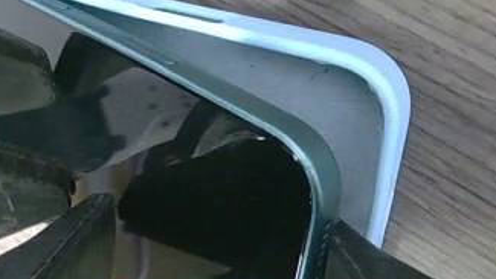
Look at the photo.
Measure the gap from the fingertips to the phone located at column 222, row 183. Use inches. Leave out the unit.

0.9

